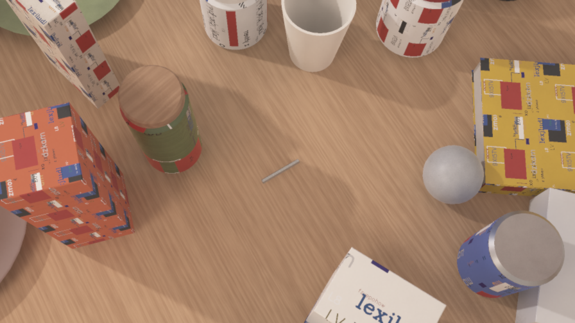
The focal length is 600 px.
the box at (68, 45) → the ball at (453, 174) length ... 42 cm
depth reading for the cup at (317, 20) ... 74 cm
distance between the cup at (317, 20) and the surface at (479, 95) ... 22 cm
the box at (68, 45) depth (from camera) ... 59 cm
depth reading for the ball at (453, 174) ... 64 cm
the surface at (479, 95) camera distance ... 72 cm
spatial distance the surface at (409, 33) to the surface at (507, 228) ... 26 cm
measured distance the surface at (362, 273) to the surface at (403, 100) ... 30 cm
